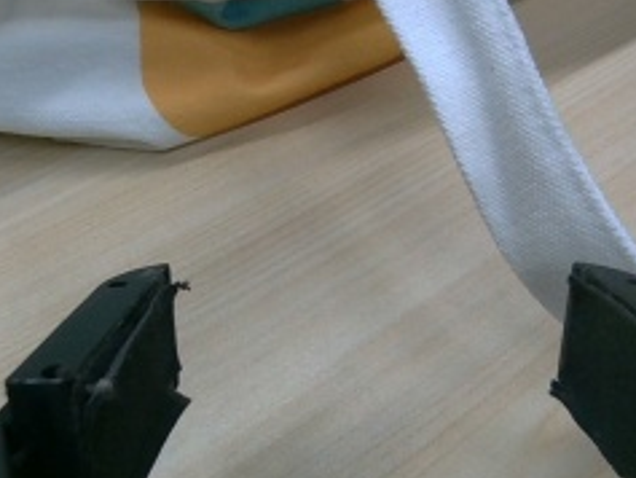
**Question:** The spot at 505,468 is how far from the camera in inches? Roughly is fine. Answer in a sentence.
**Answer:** Measured from the camera, the spot at 505,468 is 5in away.

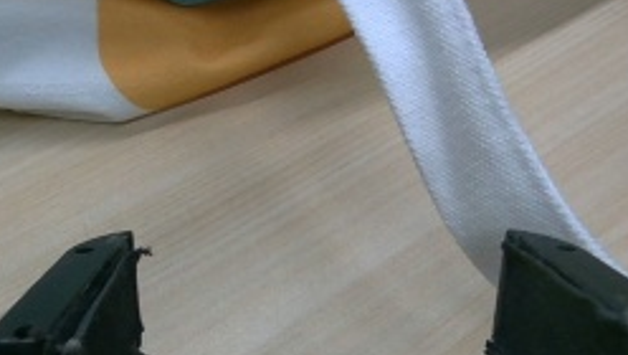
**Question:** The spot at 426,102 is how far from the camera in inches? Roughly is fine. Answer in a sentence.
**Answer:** Measured from the camera, the spot at 426,102 is 5in away.

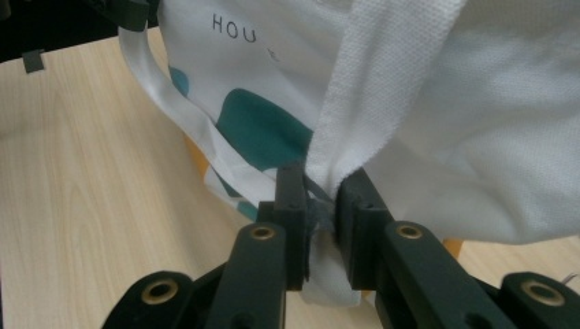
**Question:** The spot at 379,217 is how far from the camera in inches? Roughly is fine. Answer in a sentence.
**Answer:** Measured from the camera, the spot at 379,217 is 3in away.

